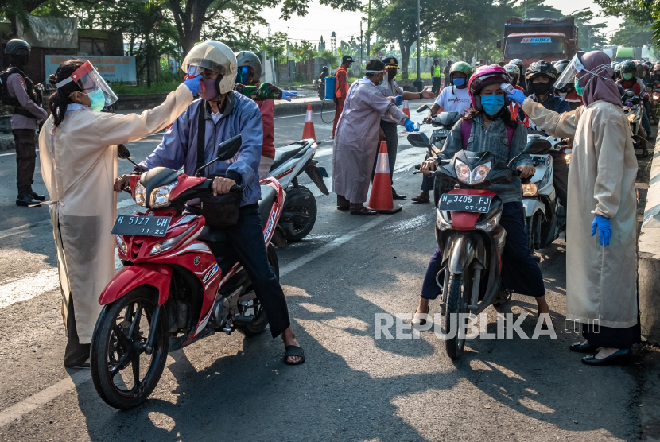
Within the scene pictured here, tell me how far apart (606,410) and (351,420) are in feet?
4.31

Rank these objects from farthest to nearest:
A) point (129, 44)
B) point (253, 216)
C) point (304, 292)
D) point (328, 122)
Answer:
point (129, 44) > point (328, 122) > point (304, 292) > point (253, 216)

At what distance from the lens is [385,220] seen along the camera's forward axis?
8.00m

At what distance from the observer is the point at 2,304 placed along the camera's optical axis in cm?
514

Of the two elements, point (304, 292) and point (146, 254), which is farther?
point (304, 292)

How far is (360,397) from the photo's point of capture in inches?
147

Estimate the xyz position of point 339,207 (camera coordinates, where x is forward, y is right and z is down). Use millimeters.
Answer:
(8508, 121, -169)

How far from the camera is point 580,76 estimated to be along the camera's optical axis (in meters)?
4.20

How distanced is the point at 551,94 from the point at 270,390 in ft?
14.3

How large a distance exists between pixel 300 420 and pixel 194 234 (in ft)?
3.56

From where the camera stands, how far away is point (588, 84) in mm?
4117

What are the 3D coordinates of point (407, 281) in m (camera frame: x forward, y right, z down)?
(5.77, 0.64, 0.50)

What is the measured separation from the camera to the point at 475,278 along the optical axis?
13.9 ft

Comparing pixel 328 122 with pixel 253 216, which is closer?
pixel 253 216

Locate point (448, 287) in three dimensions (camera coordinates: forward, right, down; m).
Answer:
(4.08, 0.69, 0.39)

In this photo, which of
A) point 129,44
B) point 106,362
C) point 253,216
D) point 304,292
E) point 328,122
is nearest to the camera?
point 106,362

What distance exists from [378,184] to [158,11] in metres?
19.8

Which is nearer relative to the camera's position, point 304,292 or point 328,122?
point 304,292

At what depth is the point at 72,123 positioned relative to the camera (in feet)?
12.5

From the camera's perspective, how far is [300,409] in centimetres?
362

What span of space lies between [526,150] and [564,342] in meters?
1.30

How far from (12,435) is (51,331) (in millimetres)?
1415

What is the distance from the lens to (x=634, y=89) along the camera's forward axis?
14000 millimetres
